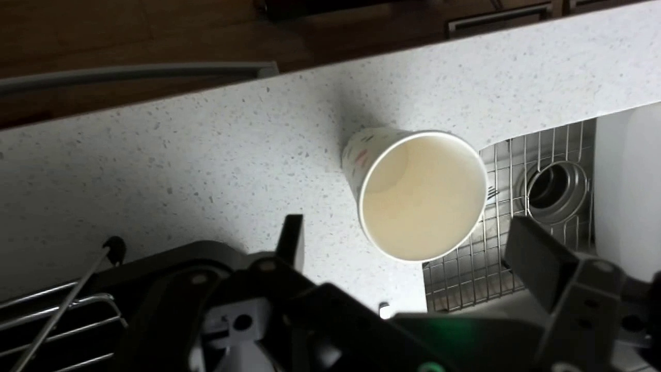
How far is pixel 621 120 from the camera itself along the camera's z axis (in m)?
0.581

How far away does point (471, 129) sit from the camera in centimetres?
35.5

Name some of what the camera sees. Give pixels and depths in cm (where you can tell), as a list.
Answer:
- cup [426,198]: 30.1 cm
- wire grid [467,274]

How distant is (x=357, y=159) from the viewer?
0.268 m

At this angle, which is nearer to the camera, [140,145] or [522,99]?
[140,145]

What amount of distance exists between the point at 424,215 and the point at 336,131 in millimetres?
105

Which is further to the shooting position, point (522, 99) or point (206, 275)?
point (522, 99)

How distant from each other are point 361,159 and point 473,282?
550 mm

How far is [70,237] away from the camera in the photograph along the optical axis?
0.311 meters

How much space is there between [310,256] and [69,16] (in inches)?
43.24

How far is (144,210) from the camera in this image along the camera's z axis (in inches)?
12.46

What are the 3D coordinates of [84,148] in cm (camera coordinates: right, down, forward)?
(-19.3, -3.0, 29.3)

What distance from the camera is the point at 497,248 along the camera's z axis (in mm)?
703

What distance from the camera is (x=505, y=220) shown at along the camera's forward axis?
2.256 feet

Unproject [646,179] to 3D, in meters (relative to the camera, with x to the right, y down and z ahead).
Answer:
(0.452, -0.011, 0.547)

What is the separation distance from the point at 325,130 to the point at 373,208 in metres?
0.079

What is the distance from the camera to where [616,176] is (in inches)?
24.00

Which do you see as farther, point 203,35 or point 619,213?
point 203,35
